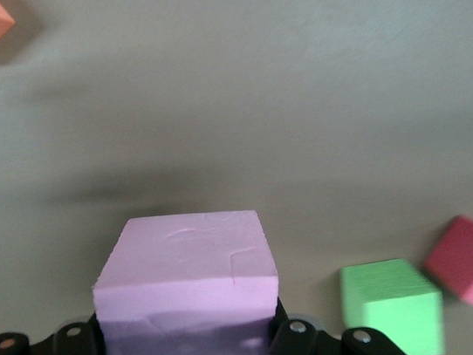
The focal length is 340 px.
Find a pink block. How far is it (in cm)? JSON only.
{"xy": [186, 289], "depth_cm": 11.3}
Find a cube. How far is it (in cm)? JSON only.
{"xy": [387, 297], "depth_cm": 27.5}
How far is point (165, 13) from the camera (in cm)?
29.6
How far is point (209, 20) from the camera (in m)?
0.296
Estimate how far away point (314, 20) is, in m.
0.292
